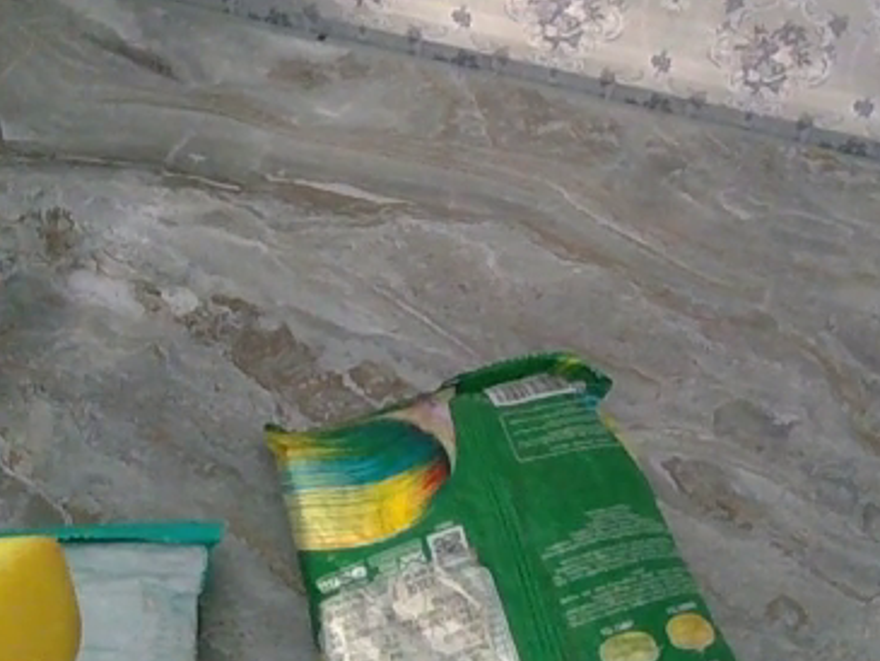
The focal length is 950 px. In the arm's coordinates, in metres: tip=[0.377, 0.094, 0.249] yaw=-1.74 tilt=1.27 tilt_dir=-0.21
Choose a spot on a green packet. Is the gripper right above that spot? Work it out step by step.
Green packet: at (493, 570)
Spot straight below the gripper: below the image
Error right in the image ≈ 0.009 m
Error up in the image ≈ 0.099 m
Image right, in the arm's axes = (cos(yaw), sin(yaw)) = (cos(-1.74), sin(-1.74)) = (-0.168, -0.986)
Image up, in the arm's axes = (-sin(yaw), cos(yaw)) = (0.986, -0.168)
Move = error right * image right + error up * image up = 0.009 * (-0.168, -0.986) + 0.099 * (0.986, -0.168) = (0.096, -0.026) m
New position = tip + move = (0.377, 0.094) + (0.096, -0.026) = (0.473, 0.068) m
Distance to move = sqrt(0.096^2 + (-0.026)^2) = 0.099 m
Lined up (within 0.02 m)? 0.099 >= 0.02, so no
